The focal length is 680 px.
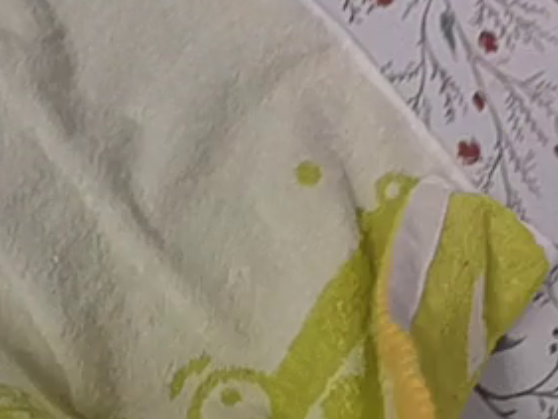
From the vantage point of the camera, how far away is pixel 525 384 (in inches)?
10.09

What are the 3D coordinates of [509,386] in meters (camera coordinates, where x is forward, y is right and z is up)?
(0.255, 0.093, -0.070)

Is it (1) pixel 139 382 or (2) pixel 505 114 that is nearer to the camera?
(1) pixel 139 382

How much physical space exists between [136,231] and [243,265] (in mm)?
40

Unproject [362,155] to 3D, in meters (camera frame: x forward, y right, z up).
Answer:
(0.259, 0.032, 0.020)

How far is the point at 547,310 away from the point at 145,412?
0.540 ft

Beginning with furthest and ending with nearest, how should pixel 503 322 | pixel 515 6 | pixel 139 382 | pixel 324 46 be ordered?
pixel 515 6 > pixel 324 46 > pixel 503 322 > pixel 139 382

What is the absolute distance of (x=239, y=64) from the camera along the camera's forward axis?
0.259 meters

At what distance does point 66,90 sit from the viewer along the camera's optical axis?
24.0 cm

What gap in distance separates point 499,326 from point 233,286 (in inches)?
4.05

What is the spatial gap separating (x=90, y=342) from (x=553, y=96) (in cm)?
22.4

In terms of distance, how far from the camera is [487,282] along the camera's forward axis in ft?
0.798

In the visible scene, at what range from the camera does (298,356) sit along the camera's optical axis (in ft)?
0.756

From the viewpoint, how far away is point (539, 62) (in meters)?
0.294

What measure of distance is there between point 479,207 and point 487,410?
79mm

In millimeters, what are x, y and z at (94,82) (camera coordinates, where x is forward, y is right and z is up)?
(245, -69, 48)

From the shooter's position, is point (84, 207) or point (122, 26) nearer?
point (84, 207)

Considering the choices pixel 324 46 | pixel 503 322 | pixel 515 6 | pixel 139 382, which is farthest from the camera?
pixel 515 6

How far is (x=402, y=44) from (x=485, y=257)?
0.097 metres

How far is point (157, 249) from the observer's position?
9.23 inches

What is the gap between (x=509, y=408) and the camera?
0.829 feet

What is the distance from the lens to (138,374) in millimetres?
224

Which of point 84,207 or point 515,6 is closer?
point 84,207
